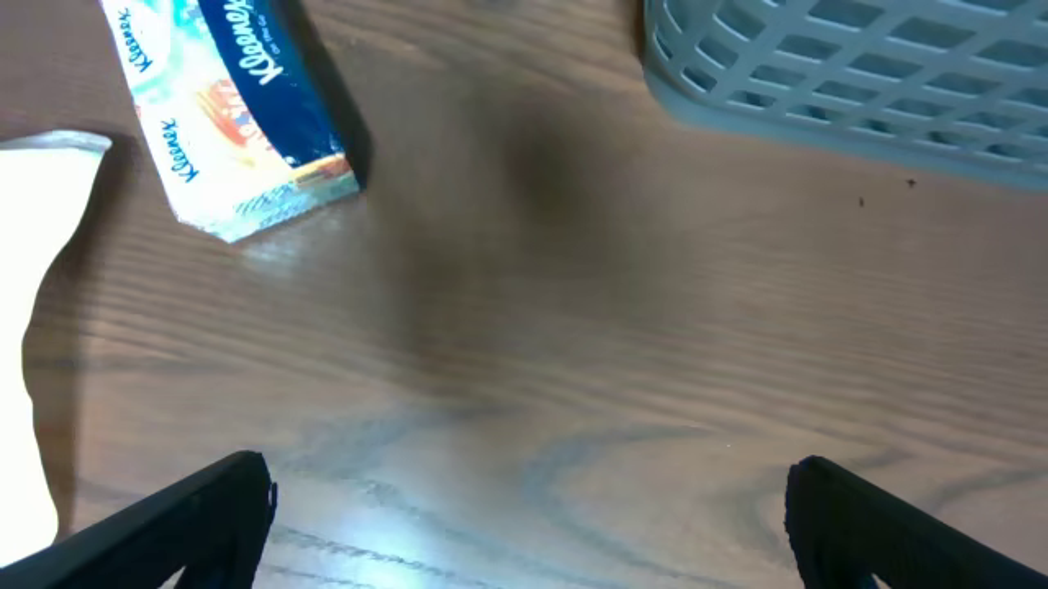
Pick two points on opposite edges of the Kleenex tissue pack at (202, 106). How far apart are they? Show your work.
Actual span ≈ 7.2 cm
Edge pixels: (143, 130), (303, 68)
Span in the image = sqrt((303 - 143)^2 + (130 - 68)^2) = 172 px
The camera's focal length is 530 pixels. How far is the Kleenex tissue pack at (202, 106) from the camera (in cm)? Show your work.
Distance = focal length * actual span / span in the image = 530 * 7.2 / 172 = 22.2 cm
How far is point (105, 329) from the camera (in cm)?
25.6
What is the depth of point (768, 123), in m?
0.291
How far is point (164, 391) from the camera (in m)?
0.254
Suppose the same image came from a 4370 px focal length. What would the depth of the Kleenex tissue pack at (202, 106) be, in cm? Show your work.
Distance = focal length * actual span / span in the image = 4370 * 7.2 / 172 = 182.9 cm
